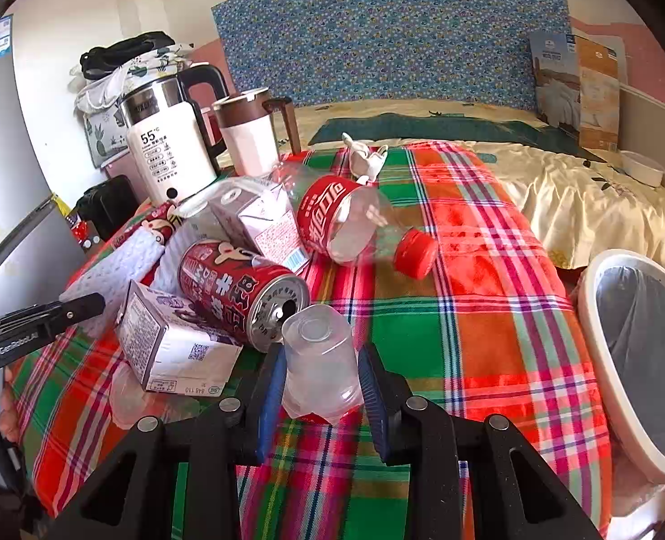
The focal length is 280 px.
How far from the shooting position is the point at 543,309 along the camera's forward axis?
14.7 centimetres

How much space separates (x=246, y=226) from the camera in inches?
6.36

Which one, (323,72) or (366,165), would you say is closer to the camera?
(366,165)

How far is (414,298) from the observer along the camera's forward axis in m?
0.175

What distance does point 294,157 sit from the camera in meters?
0.440

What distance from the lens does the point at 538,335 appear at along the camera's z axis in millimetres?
135

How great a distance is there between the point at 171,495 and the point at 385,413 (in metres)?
0.067

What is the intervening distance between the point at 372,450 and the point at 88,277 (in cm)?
25.3

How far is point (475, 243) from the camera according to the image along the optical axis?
208 mm

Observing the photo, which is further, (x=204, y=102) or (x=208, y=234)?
(x=204, y=102)

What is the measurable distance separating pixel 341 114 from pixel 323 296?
3.782 ft

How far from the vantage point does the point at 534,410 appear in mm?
102

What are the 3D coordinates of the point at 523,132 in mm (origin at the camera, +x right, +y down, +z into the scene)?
(754, -549, 801)

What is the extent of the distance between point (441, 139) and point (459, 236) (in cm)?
66.0

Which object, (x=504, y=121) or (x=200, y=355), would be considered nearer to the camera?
(x=200, y=355)

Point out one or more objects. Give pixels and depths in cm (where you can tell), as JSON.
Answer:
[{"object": "white bin", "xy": [638, 354]}, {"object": "clear plastic cup", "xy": [320, 359]}, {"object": "crumpled white wrapper", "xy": [367, 158], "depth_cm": 29.5}, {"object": "cream cover", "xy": [570, 197]}]

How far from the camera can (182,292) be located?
170 millimetres

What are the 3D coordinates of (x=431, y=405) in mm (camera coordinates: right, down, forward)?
(30, 40, 73)
